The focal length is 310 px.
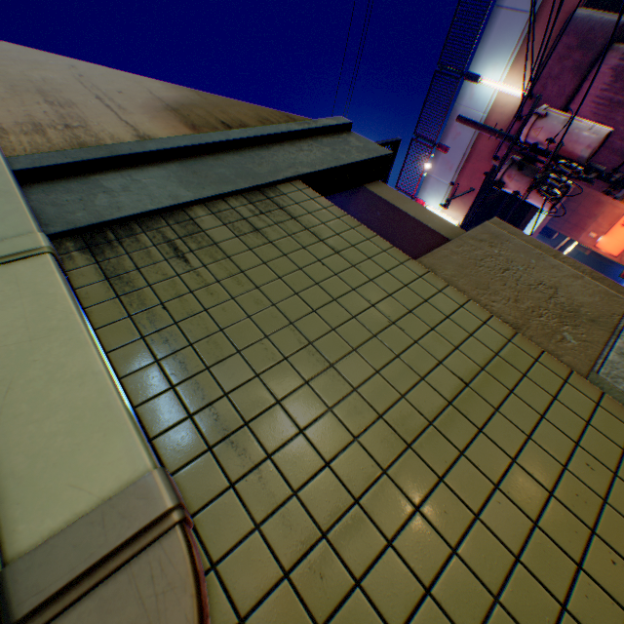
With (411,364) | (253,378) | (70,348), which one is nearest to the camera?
(70,348)

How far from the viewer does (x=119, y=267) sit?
5.00ft

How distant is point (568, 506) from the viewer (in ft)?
3.47

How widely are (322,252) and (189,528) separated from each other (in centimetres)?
144

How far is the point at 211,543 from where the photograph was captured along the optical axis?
0.86m

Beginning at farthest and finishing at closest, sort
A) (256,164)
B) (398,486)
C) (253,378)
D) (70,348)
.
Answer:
(256,164)
(253,378)
(398,486)
(70,348)

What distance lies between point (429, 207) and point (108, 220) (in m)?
15.6

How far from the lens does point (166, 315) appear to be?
4.49 ft

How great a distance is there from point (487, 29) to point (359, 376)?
588 inches

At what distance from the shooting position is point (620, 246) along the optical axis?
74.1 ft

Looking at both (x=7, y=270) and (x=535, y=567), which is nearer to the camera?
(x=535, y=567)

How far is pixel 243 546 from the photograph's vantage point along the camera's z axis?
34.2 inches

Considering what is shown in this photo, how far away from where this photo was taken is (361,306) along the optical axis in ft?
5.15

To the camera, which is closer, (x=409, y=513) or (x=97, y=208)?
(x=409, y=513)

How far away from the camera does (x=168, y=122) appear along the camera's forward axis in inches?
111

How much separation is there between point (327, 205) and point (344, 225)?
0.86ft

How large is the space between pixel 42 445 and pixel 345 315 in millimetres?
1155

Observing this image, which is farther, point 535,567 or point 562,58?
point 562,58

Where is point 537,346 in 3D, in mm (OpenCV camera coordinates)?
(1169, 179, 1616)

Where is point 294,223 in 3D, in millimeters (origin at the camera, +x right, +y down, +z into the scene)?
(-109, -564, 1993)

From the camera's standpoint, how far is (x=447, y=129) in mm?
13008

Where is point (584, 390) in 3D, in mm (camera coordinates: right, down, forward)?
(1227, 353, 1404)

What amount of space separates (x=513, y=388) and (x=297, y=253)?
124 centimetres
